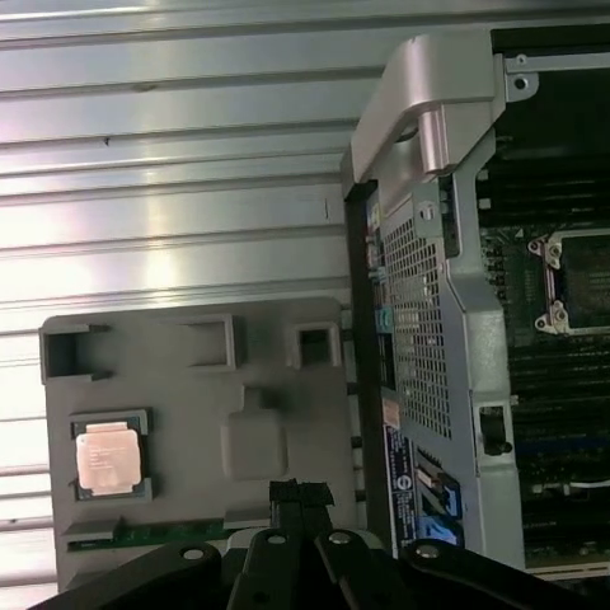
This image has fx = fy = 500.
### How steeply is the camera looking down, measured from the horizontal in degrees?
about 84 degrees

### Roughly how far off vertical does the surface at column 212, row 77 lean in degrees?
about 90 degrees

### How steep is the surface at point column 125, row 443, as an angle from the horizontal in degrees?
about 2 degrees

